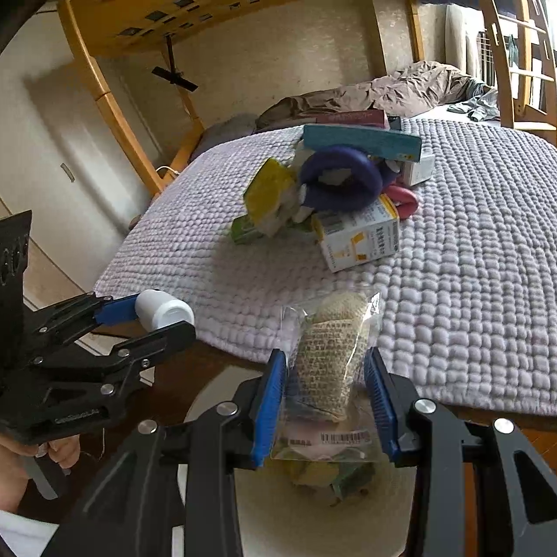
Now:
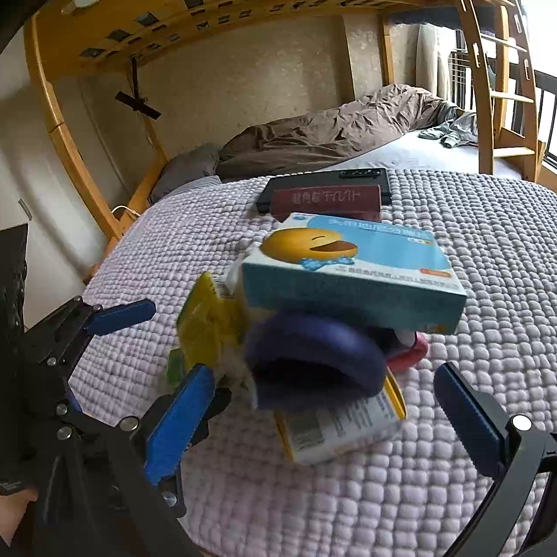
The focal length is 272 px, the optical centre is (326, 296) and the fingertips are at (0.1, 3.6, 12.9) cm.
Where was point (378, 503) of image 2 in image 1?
[383, 299]
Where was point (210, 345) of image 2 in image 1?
[272, 194]
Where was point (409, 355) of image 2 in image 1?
[404, 207]
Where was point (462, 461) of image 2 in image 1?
[448, 276]
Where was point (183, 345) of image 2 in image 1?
[248, 207]
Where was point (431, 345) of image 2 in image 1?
[424, 209]
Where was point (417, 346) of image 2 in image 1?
[410, 199]
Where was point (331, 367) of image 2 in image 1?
[351, 176]
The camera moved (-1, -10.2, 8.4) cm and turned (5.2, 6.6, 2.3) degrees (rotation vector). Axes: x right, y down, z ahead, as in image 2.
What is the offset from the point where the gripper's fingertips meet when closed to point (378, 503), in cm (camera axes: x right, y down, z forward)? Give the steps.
In image 1: (383, 299)
Lens distortion: too large to triangulate
Depth ≈ 12.3 cm
Right of the camera ≈ 3.0 cm
Down from the camera ≈ 12.2 cm
From the fingertips = (right, down, depth) − fingertips = (3.0, 12.2, 12.3) − (0.1, 3.6, 12.9) = (2.9, 8.6, -0.6) cm
Would closing now pinch that exact spot? no
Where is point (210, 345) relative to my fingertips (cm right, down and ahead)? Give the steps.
In image 1: (272, 194)
Lens distortion: too large to triangulate
Depth ≈ 14.7 cm
Right of the camera ≈ -6.8 cm
Down from the camera ≈ 2.9 cm
From the fingertips = (right, down, depth) − fingertips = (-6.8, 2.9, 14.7) − (0.1, 3.6, 12.9) = (-6.9, -0.7, 1.8) cm
Would closing now pinch that exact spot? no
